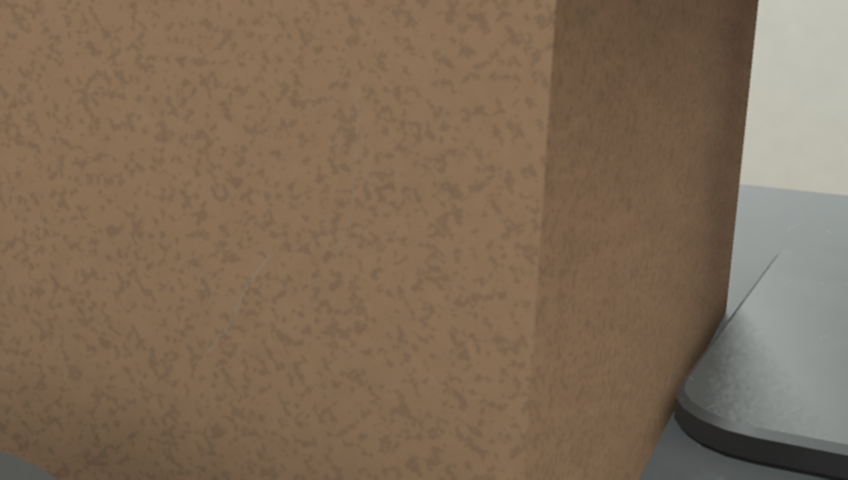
Find the depth of the spot at pixel (834, 169).
(1) 138.4 inches (2) 91.6 inches
-> (1) 138.4 inches
Tell me how far into the scene the spot at pixel (349, 406) sits, measured from the camera.
(1) 8.0 inches (2) 4.3 inches (3) 2.3 inches
-> (1) 8.0 inches
Estimate the real-world distance between the spot at pixel (349, 406) and the spot at pixel (756, 85).
(1) 532.2 inches (2) 137.0 inches (3) 270.0 inches
-> (2) 137.0 inches
30 inches — is the spot at pixel (702, 253) closer than that to the camera?
(1) No (2) Yes
-> (2) Yes
Distance of the spot at pixel (756, 85) from the lens?
(1) 66.0 inches (2) 138.4 inches (3) 31.5 inches
-> (2) 138.4 inches
